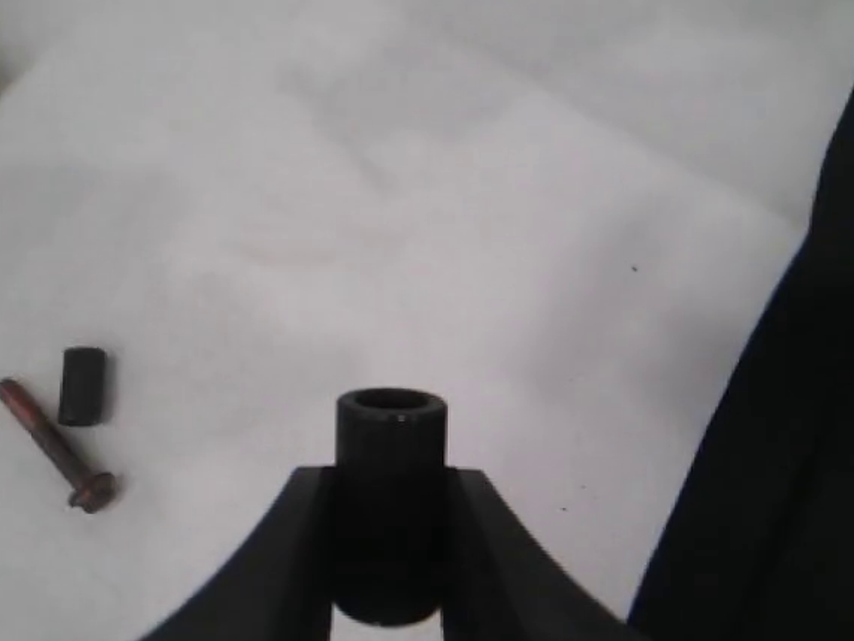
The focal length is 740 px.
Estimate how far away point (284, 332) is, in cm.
35.0
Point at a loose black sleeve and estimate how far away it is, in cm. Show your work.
Position in the image: (82, 387)
Edges: (80, 426), (87, 347)
Size in the image = √((87 - 80)² + (426 - 347)²) = 79 px
Real size ≈ 3.4 cm
Depth = focal length · real size / size in the image = 740 · 3.4 / 79 = 31.8 cm
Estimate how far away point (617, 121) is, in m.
0.401
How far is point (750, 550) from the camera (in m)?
0.342
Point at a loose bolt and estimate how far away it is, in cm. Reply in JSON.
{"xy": [51, 444], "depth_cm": 31.6}
